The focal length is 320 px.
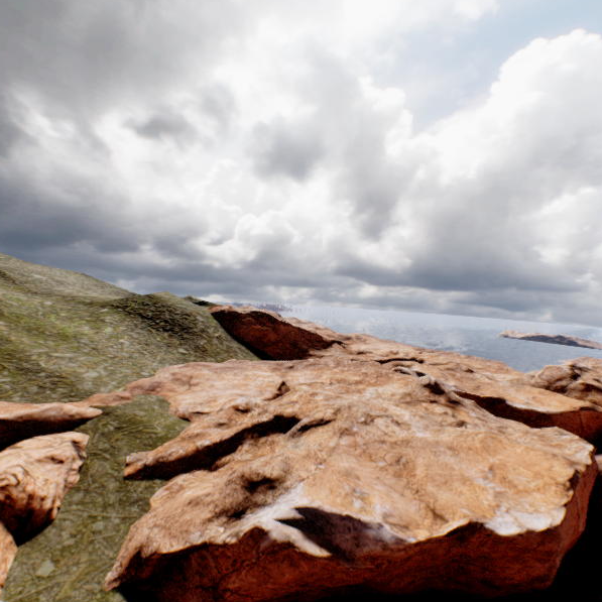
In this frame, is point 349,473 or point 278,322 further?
point 278,322

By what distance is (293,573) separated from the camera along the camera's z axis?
14042mm

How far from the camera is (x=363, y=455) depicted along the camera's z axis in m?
23.3

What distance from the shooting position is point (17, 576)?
14.2 metres

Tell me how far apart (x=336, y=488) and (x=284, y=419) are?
1026 centimetres

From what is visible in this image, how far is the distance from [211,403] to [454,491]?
69.4ft

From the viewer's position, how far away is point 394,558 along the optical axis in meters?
15.4

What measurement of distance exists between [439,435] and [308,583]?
16.6 meters

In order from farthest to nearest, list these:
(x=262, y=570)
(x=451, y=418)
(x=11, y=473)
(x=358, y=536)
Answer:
(x=451, y=418) > (x=11, y=473) > (x=358, y=536) > (x=262, y=570)

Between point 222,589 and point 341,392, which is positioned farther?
point 341,392

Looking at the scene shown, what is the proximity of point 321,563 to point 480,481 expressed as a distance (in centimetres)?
1238

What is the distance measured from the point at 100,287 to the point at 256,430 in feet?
224

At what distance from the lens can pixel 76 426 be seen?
930 inches

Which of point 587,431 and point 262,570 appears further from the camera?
point 587,431

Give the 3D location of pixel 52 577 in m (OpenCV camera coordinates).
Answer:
(-11.53, 12.88, 14.55)

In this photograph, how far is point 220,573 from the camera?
1422 cm

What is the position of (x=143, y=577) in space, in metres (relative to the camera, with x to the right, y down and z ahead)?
(-7.60, 13.40, 15.17)

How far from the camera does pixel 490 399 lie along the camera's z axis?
146 ft

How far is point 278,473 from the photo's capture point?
59.9 ft

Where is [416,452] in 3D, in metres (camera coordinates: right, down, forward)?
(8.79, 11.57, 24.27)

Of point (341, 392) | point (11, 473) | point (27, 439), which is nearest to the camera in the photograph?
point (11, 473)

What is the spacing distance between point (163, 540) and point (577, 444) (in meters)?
34.7

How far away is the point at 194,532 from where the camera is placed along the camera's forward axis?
15604mm
